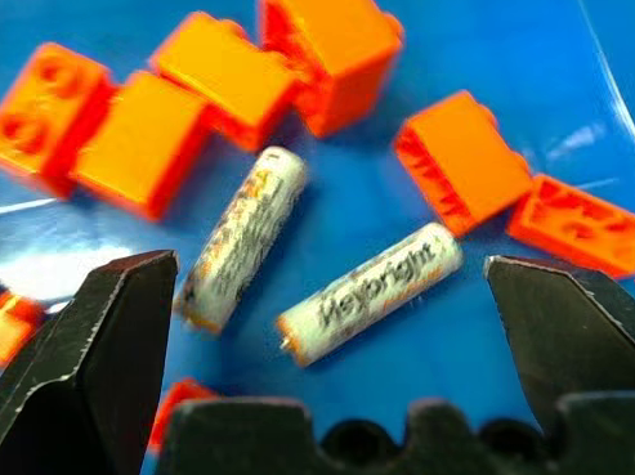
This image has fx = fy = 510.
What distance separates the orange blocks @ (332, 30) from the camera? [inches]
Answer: 4.6 inches
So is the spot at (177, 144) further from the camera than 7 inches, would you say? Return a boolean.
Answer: false
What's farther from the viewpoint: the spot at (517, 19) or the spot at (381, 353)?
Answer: the spot at (517, 19)
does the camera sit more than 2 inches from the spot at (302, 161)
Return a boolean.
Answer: true
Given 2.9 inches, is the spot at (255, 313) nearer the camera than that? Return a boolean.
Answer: false
